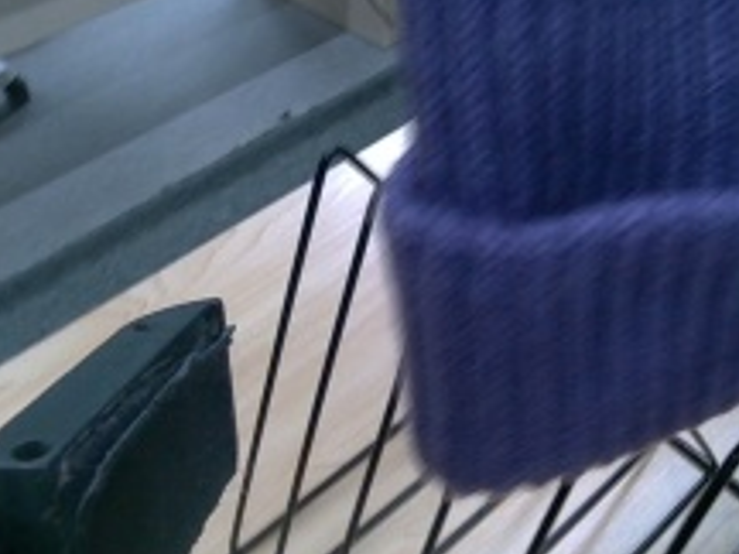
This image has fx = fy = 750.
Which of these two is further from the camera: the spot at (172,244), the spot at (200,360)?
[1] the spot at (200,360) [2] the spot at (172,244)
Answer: 2
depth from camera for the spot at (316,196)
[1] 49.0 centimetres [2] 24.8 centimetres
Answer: 2
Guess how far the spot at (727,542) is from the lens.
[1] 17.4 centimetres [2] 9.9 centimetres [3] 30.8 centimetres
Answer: 3
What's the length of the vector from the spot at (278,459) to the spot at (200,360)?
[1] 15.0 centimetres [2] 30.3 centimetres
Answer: 2
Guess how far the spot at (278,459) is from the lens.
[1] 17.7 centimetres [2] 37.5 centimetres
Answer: 2
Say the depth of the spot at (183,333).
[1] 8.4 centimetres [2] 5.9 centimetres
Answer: 1
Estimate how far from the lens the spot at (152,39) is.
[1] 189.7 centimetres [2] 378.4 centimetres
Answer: 1
